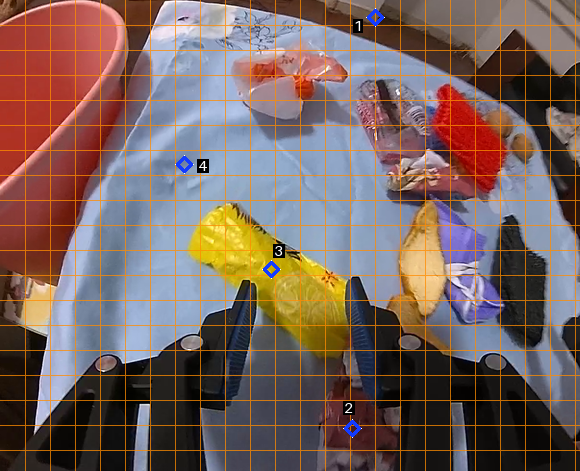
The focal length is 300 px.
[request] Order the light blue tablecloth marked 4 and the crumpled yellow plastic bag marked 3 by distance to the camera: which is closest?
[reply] the crumpled yellow plastic bag
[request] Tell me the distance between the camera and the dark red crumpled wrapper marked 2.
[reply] ~10.1 cm
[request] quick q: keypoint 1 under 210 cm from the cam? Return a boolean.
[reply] true
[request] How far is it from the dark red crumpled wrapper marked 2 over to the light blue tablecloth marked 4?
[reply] ~16.0 cm
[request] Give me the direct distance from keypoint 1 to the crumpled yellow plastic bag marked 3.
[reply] ~180.3 cm
